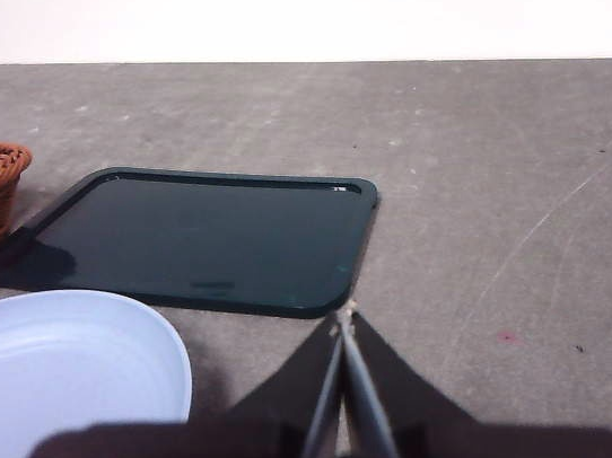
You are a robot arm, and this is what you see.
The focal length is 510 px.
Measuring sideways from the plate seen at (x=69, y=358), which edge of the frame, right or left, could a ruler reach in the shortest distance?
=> Left
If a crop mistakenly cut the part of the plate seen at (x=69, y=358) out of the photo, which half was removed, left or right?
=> Left
